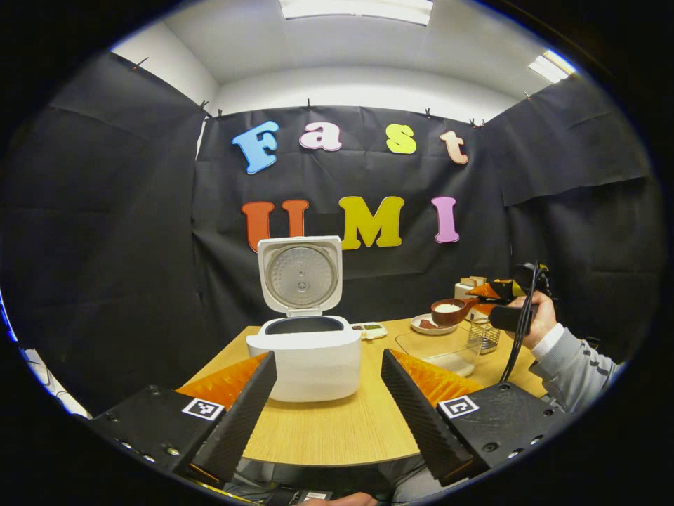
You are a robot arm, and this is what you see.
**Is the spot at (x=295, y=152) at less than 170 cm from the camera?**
Yes.

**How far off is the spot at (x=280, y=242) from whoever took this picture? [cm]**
56.5 cm.

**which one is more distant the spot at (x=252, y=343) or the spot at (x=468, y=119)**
The spot at (x=468, y=119).

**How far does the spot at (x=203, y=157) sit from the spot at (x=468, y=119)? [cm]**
177.1 cm.

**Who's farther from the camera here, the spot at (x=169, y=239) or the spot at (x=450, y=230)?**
The spot at (x=450, y=230).

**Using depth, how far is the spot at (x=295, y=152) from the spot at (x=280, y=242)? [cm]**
71.5 cm.

